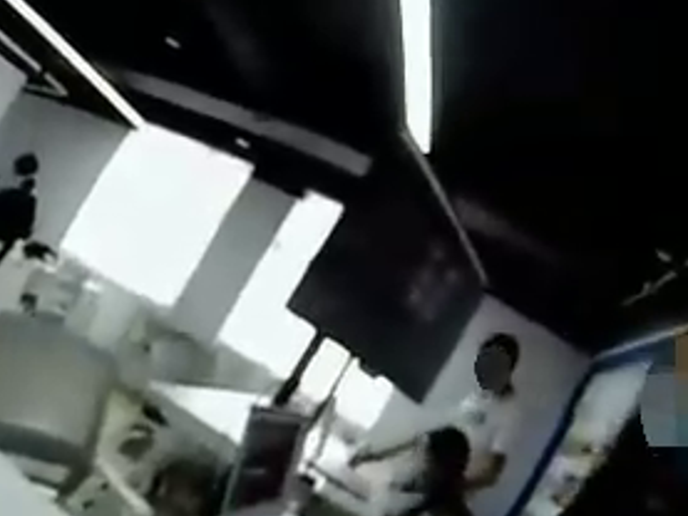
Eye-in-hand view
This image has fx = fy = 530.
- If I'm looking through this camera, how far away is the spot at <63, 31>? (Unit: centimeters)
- Depth: 391.6 centimeters.
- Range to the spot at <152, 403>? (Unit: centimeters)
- It's 216.7 centimeters away.
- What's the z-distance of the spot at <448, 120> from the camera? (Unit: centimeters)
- 321.9 centimeters from the camera.
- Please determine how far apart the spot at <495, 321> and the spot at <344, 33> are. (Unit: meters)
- Roughly 2.856 meters in a straight line.
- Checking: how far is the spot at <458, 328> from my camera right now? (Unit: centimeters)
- 125.0 centimeters, roughly.
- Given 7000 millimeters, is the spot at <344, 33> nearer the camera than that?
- yes
